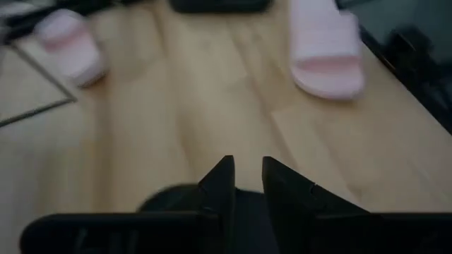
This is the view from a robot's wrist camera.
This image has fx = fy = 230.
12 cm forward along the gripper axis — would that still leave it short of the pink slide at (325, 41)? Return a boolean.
True

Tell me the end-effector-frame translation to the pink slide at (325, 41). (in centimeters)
It's 13.3 cm right, 6.2 cm up and 26.0 cm forward in the gripper's frame.

